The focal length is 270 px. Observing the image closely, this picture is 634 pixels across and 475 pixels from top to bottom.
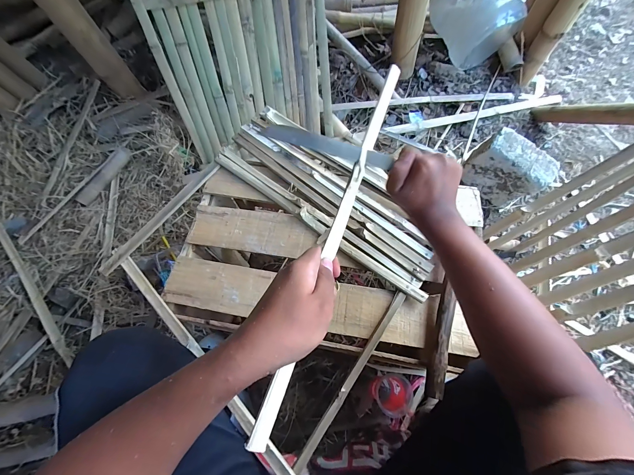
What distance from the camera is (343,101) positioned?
106.7cm

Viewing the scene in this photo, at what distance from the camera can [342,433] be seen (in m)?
0.697

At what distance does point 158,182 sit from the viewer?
0.941 m

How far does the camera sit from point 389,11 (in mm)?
1014

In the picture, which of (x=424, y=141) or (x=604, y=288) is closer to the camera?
(x=604, y=288)

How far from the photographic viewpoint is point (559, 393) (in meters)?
0.260

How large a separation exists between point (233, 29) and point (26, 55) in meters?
1.059

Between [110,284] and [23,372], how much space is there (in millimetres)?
326

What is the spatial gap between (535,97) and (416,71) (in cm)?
46.8

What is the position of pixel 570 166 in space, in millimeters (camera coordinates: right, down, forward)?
(882, -246, 938)

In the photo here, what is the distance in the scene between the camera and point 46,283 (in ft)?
2.722

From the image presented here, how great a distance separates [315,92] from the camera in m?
0.858

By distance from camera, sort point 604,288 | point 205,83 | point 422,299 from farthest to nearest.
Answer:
point 205,83 > point 604,288 > point 422,299

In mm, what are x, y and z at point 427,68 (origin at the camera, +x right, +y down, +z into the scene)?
(444, -682, 1084)

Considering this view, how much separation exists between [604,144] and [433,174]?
3.674 feet

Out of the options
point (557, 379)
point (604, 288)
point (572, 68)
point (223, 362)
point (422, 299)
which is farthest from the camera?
point (572, 68)

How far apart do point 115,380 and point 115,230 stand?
2.337ft

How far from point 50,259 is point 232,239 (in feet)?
2.416

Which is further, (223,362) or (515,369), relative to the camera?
(515,369)

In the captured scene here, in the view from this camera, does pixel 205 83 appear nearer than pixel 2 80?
Yes

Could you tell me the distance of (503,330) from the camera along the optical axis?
0.999 feet

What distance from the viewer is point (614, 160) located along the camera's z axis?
1.972 ft

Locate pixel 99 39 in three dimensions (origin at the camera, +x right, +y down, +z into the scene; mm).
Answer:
(-716, -651, 888)
